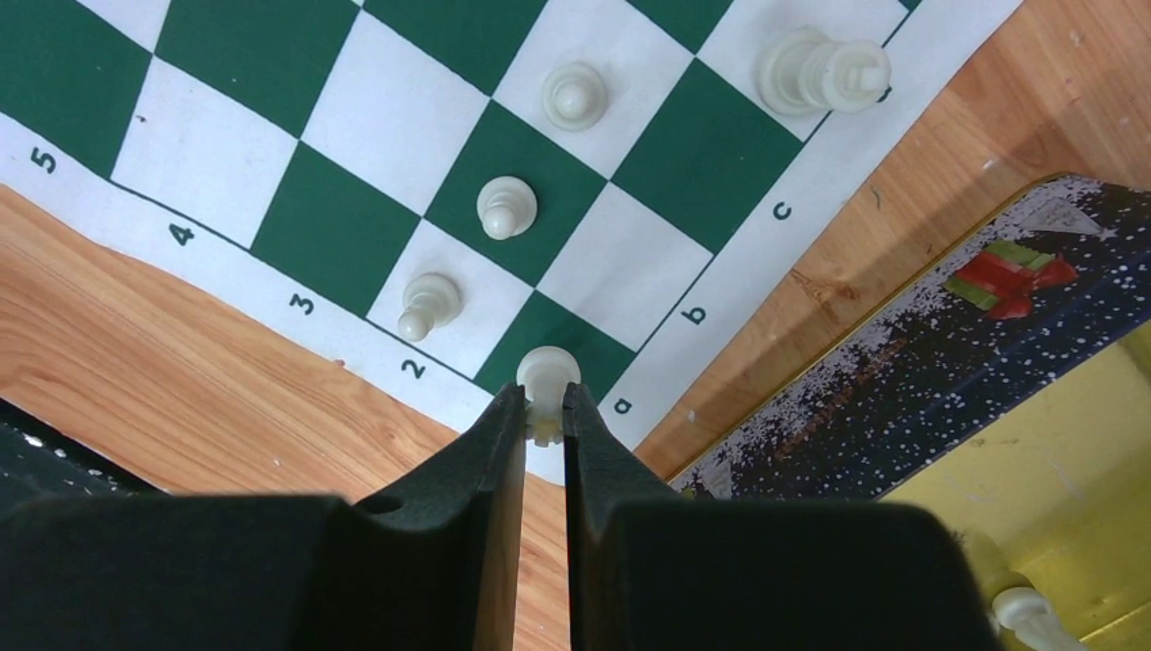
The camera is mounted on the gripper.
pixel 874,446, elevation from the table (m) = 0.04
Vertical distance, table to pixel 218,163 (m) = 0.00
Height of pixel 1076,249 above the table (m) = 0.03
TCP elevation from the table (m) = 0.03
